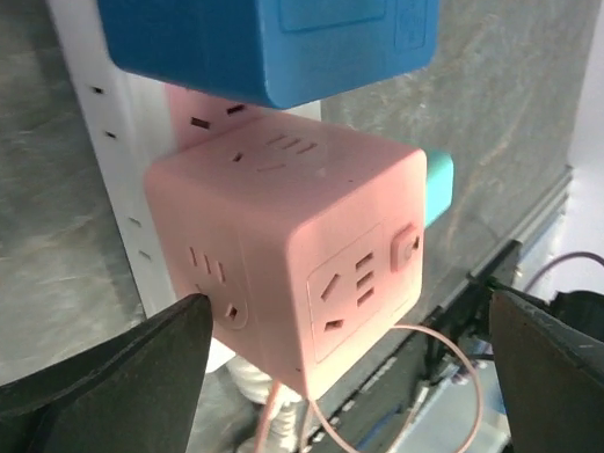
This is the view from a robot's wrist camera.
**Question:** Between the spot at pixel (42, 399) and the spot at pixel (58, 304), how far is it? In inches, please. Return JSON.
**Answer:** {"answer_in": 4.2}

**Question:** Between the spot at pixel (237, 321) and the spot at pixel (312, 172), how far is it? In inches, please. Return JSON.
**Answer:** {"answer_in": 1.8}

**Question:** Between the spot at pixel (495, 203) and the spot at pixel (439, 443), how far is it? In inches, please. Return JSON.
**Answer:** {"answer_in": 12.0}

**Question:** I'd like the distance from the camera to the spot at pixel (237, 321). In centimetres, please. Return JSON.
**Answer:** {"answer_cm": 14.1}

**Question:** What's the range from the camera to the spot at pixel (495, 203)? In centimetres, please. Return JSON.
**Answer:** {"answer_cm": 47.6}

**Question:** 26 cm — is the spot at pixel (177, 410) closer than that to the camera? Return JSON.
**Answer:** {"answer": true}

